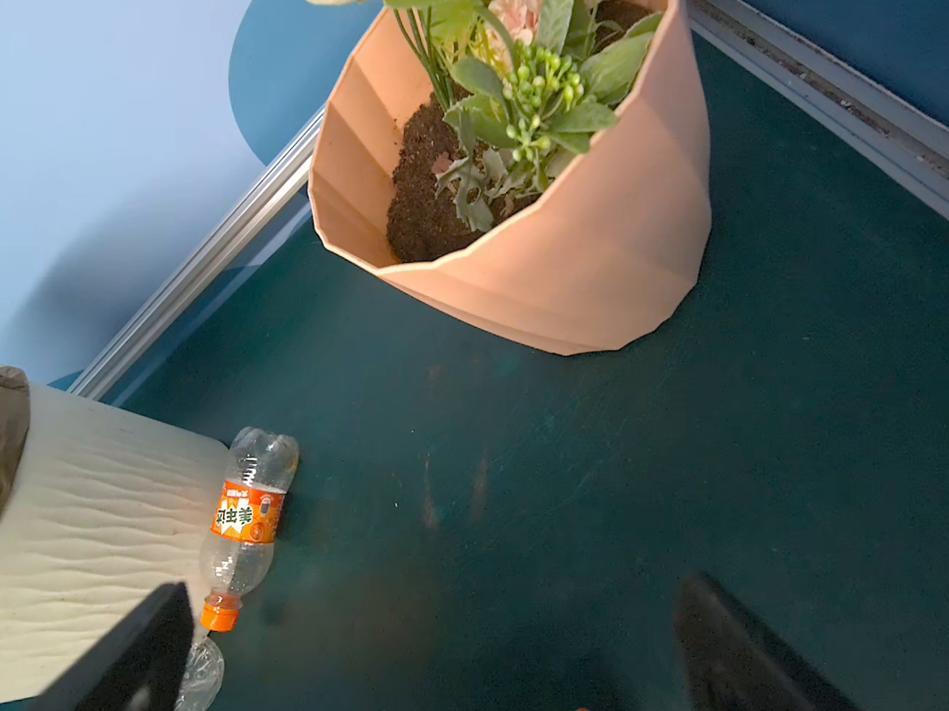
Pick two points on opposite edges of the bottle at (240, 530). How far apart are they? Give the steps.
Real span ≈ 5.5 cm
Edges: (212, 523), (274, 540)
Apparent span = √((274 − 212)² + (540 − 523)²) = 64 px
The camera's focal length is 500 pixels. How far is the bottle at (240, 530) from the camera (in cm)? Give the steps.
Depth = focal length × real span / apparent span = 500 × 5.5 / 64 = 43.0 cm
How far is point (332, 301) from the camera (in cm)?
54.0
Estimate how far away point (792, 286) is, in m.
0.277
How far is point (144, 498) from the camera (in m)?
0.429
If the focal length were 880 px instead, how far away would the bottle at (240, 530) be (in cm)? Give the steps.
Depth = focal length × real span / apparent span = 880 × 5.5 / 64 = 75.6 cm
